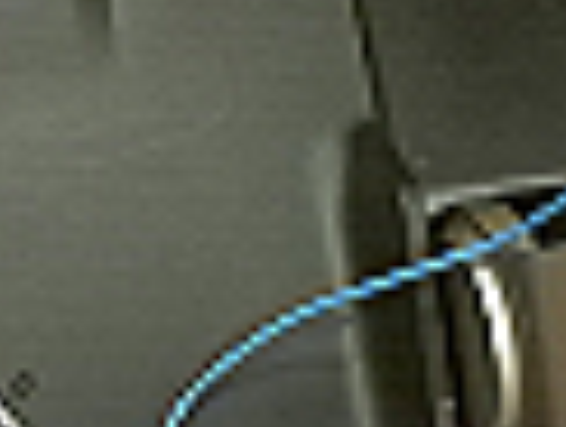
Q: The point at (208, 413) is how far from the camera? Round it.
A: 39cm
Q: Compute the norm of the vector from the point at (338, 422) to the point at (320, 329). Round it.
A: 4cm
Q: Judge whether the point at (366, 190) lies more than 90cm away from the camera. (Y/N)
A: N
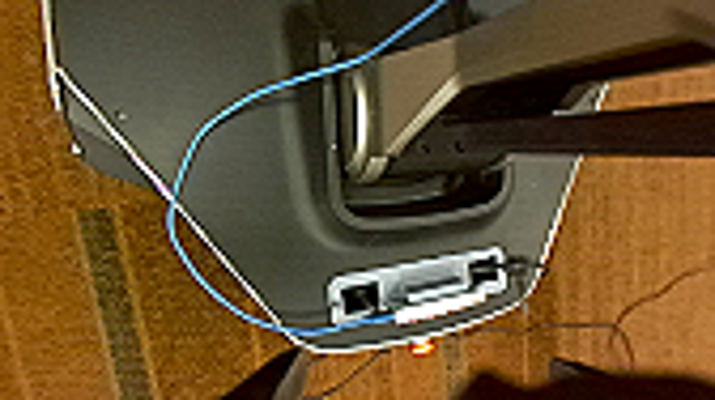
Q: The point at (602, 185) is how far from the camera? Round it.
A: 99cm
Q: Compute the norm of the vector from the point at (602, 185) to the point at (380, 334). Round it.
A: 85cm
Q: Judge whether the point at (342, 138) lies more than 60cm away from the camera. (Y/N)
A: N
